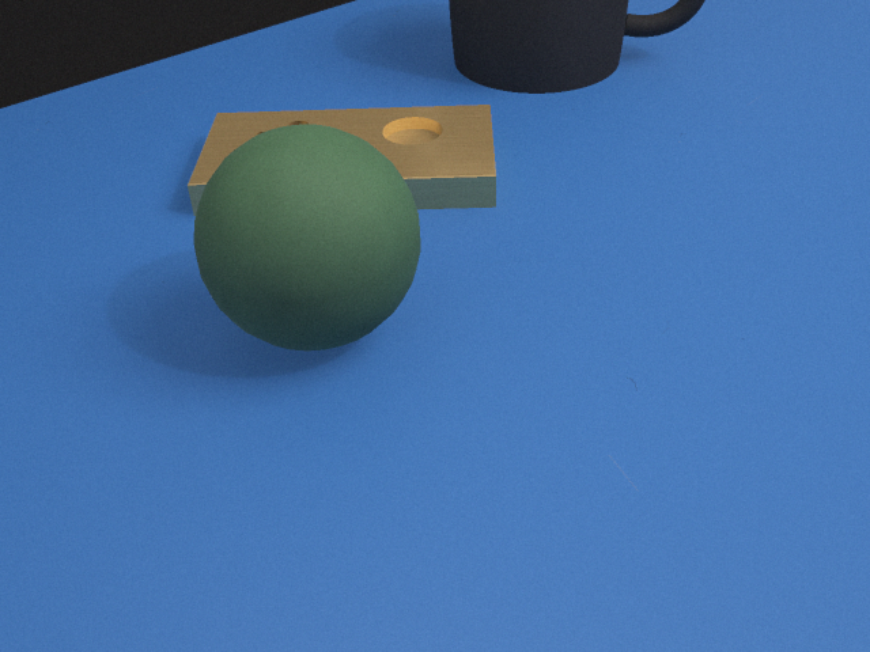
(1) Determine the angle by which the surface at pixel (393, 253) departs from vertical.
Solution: 13 deg.
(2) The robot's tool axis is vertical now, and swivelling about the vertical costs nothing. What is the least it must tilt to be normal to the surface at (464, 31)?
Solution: 87 deg.
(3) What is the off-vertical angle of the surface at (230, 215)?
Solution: 40 deg.
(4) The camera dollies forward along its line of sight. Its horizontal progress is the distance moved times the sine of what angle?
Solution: 52 deg.
